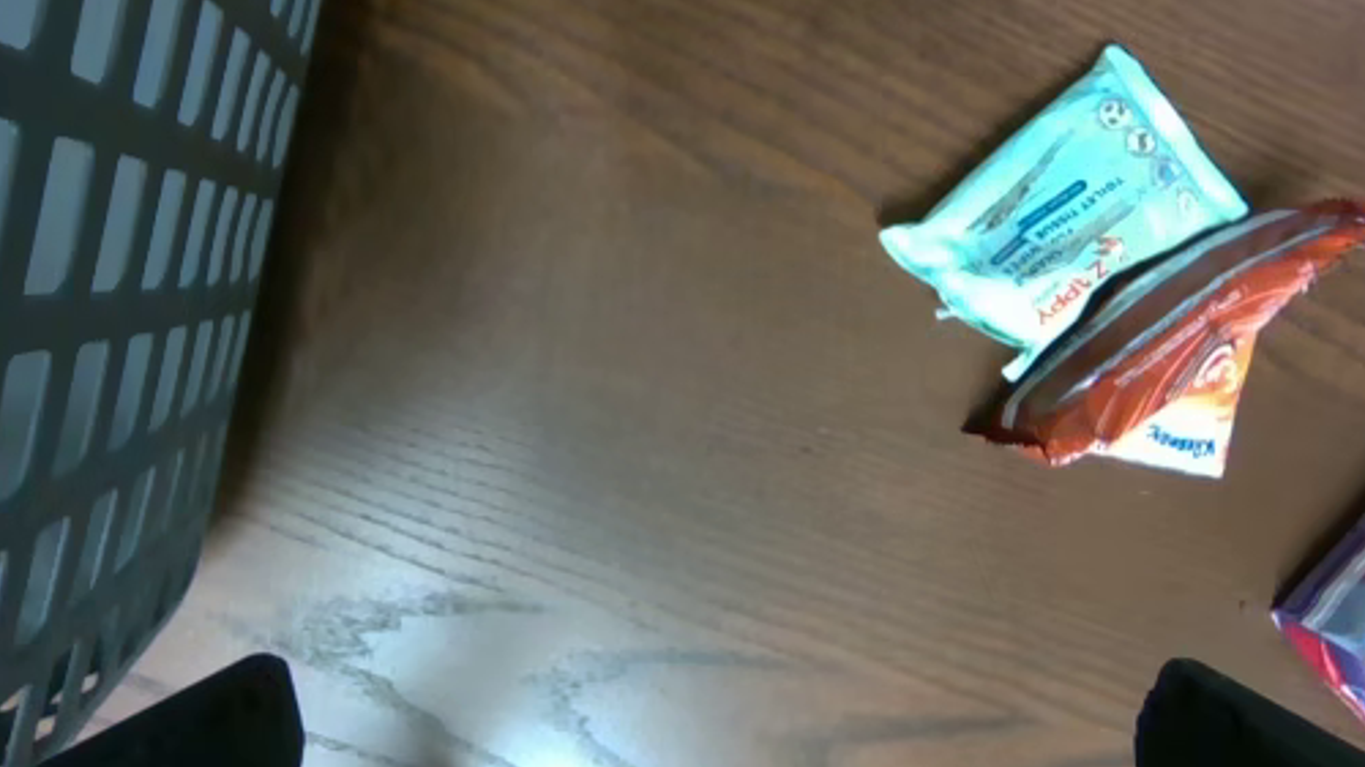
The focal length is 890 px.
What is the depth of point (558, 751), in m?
0.36
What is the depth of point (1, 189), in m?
0.13
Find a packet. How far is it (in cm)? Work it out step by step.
Location: (1098, 189)
Endpoints: (951, 316), (1183, 124)
Apparent size = √((1183 - 951)² + (316 - 124)²) = 301 px
Real size ≈ 12.4 cm
Distance from the camera = focal length · real size / apparent size = 890 · 12.4 / 301 = 36.7 cm
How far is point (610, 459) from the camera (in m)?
0.35
